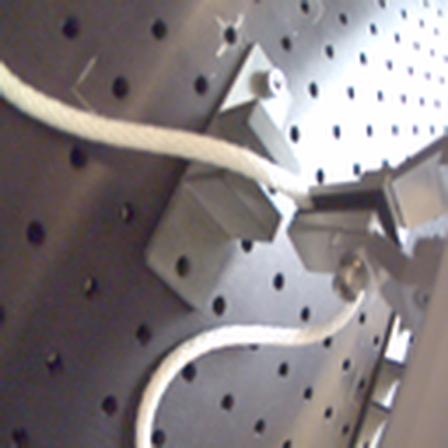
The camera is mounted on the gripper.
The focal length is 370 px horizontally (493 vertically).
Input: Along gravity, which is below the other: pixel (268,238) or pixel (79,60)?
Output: pixel (79,60)
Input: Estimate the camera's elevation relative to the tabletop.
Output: 5.0 inches
